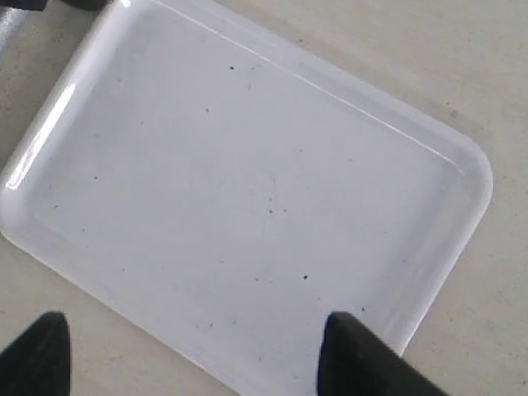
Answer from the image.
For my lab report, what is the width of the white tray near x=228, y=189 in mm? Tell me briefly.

The true width of the white tray near x=228, y=189 is 268 mm.

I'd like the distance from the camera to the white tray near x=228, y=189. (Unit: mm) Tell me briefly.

Measured from the camera, the white tray near x=228, y=189 is 350 mm away.

